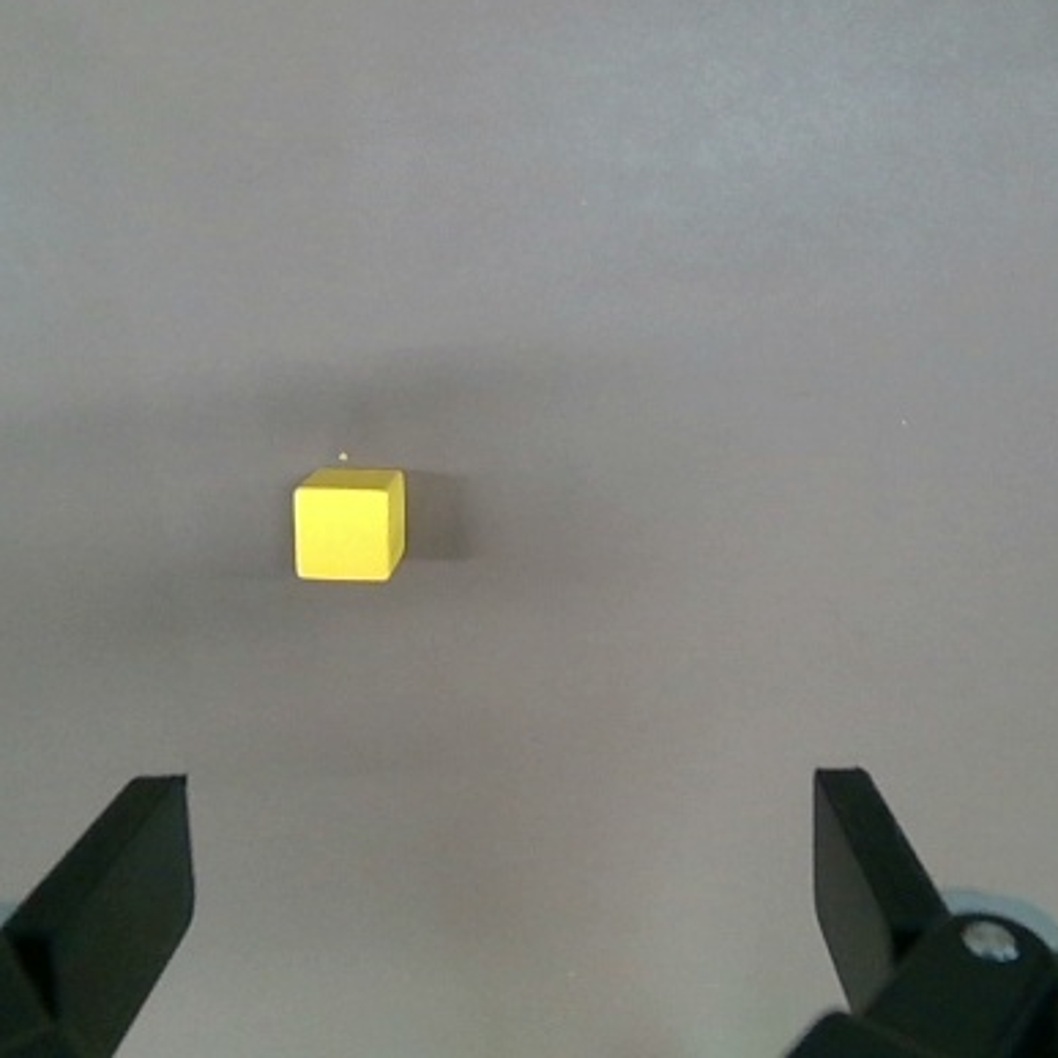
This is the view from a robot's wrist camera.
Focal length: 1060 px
To pick up the yellow block, how wide is it across? Use mm. Digits only.
54
Depth to the yellow block, please. Use mm. Digits only.
540
